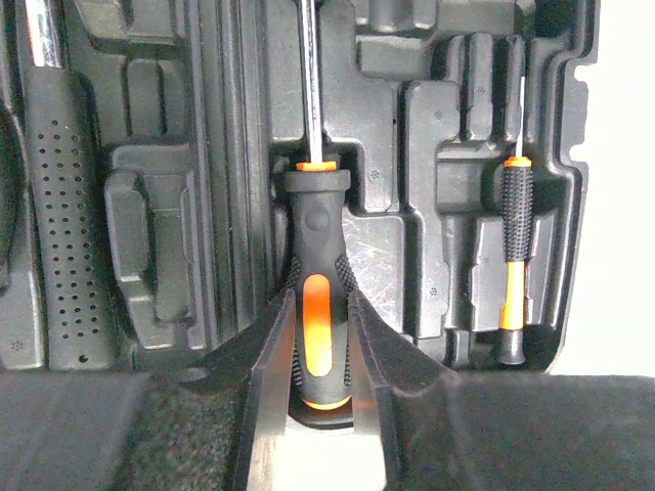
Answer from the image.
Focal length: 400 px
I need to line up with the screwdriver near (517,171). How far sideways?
83 mm right.
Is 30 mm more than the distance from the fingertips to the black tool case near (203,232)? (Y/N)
N.
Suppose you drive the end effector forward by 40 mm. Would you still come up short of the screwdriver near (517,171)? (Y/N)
Y.
